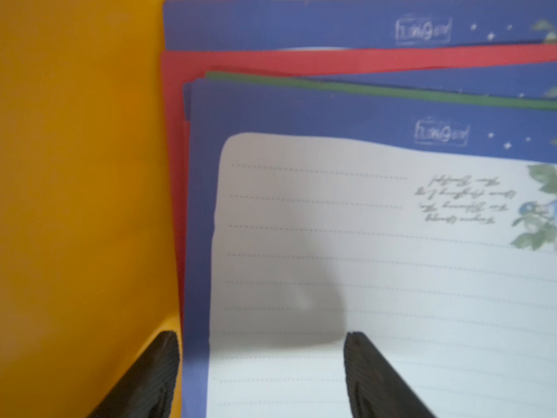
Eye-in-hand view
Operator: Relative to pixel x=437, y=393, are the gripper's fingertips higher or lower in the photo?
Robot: higher
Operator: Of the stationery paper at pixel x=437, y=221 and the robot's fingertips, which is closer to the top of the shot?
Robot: the stationery paper at pixel x=437, y=221
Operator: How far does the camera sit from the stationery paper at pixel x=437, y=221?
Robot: 9.2 centimetres
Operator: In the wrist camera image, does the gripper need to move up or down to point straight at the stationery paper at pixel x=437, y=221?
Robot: up
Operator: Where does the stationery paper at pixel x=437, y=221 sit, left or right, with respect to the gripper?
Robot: right
